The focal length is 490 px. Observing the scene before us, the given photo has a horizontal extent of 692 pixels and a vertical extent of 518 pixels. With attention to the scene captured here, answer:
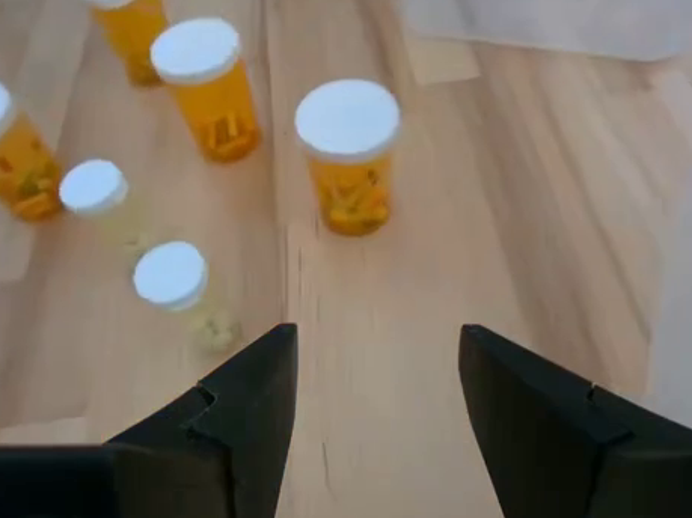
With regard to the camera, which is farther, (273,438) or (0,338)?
(0,338)

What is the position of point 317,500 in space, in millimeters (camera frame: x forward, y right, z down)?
(197, -12, 98)

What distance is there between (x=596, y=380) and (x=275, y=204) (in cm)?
18.1

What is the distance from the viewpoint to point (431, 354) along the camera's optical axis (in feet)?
0.732

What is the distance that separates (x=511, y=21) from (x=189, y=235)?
0.240 metres

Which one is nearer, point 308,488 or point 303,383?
point 308,488

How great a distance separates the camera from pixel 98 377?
0.751 ft

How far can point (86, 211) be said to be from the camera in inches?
8.12

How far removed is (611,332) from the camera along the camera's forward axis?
0.222 metres

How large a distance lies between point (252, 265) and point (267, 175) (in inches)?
2.39

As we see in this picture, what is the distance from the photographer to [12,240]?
0.276 metres

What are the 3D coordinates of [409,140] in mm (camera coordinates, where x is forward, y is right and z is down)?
(291, 37, -70)

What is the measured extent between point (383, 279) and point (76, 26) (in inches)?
13.07

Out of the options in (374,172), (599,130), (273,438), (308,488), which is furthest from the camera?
(599,130)

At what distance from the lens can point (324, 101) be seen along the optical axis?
21.6cm

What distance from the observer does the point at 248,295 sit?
24.6 centimetres

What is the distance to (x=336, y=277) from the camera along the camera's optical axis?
0.247 metres

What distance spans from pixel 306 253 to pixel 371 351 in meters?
0.063

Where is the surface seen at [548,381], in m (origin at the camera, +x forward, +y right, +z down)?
(0.077, 0.032, 0.019)

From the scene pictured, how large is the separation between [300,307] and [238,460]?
179 millimetres

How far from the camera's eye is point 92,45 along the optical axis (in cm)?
36.6

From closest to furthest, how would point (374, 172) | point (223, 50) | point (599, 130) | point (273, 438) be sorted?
point (273, 438)
point (374, 172)
point (223, 50)
point (599, 130)

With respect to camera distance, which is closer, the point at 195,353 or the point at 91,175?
the point at 91,175
